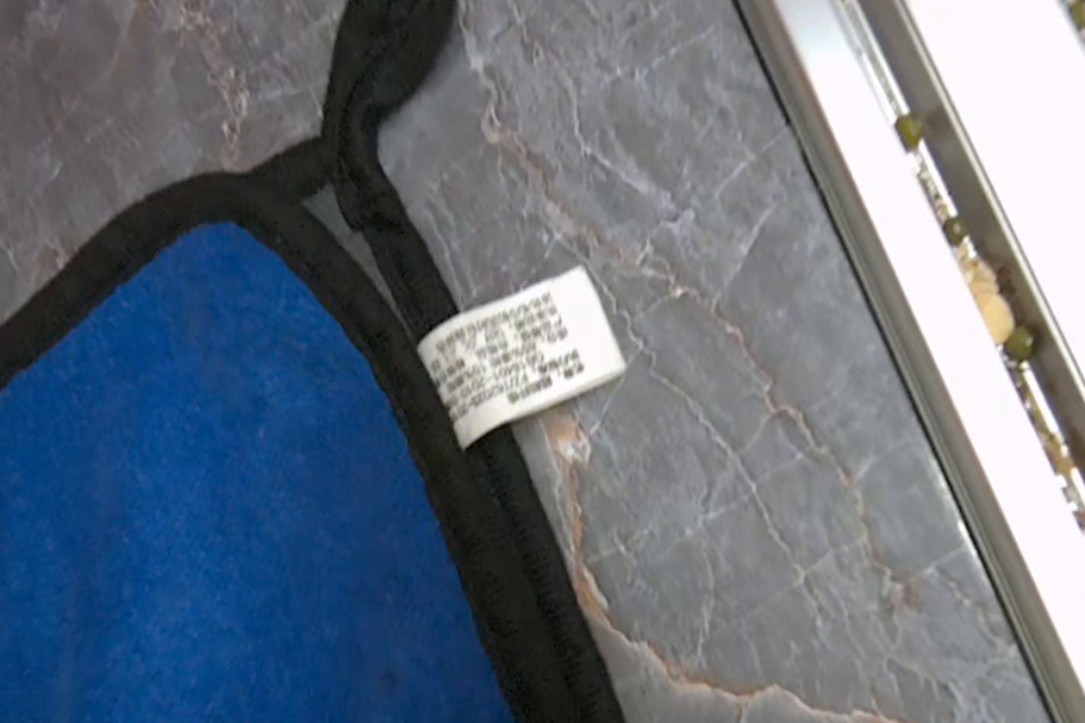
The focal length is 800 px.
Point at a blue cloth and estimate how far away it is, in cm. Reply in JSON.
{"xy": [172, 702], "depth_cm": 15.8}
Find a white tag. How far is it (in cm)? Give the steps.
Pixel: (529, 349)
Opposite edges: (439, 391), (605, 314)
Span in pixels = sqrt((605 - 439)^2 + (391 - 314)^2) = 183 px
Real span: about 3.3 cm
Distance = focal length * real span / span in pixels = 800 * 3.3 / 183 = 14.4 cm
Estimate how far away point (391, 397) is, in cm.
15.0
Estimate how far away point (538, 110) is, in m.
0.151
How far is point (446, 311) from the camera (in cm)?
15.0
